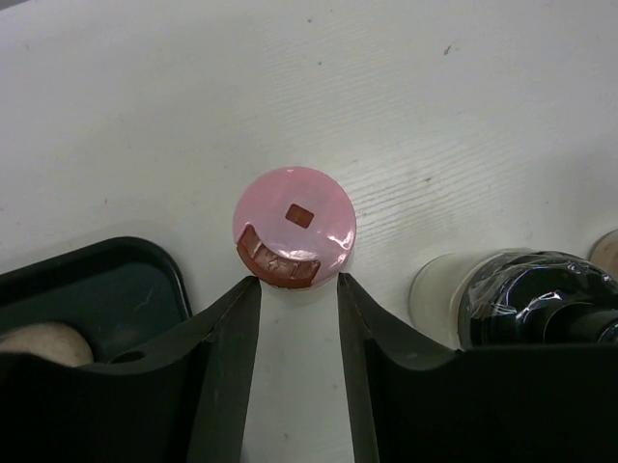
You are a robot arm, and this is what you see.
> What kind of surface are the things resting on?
They are on a plain, whitish flat surface with a few small marks on it.
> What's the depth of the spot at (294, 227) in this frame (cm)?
14.3 centimeters.
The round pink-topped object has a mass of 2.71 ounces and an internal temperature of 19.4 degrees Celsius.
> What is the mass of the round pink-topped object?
2.71 ounces
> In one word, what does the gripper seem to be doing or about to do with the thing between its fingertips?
Grasping
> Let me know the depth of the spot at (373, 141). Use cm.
25.4 centimeters.
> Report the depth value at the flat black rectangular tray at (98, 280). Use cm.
25.3 centimeters.
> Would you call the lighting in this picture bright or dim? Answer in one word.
Dim
